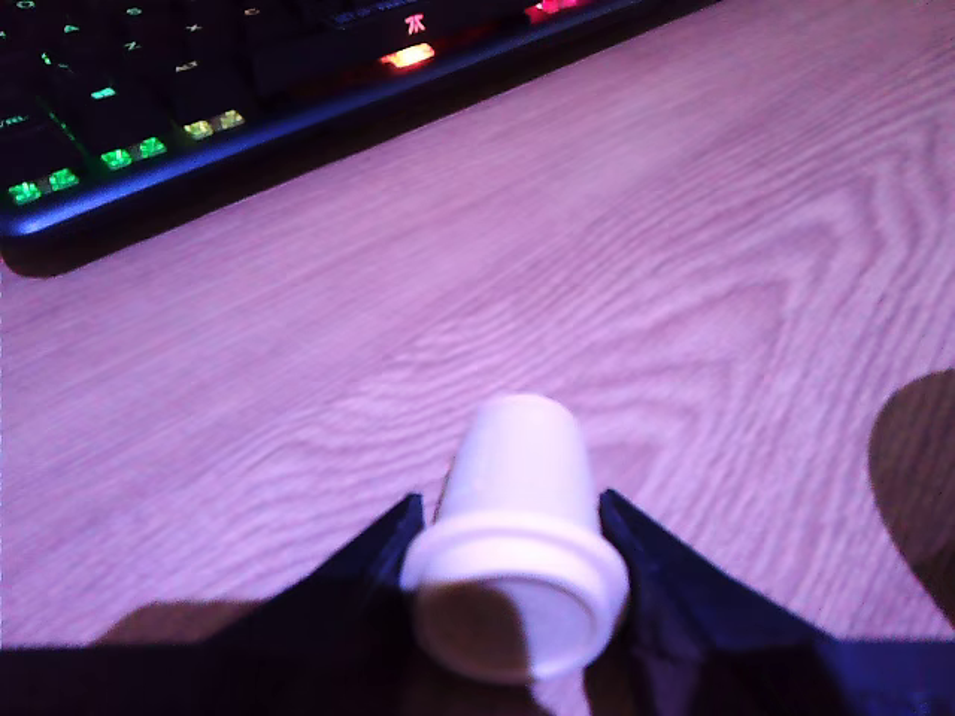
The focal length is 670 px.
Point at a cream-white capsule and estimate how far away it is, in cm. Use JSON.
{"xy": [517, 540], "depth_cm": 9.4}
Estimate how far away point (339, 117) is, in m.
0.21
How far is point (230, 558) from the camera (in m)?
0.13
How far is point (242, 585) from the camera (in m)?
0.13
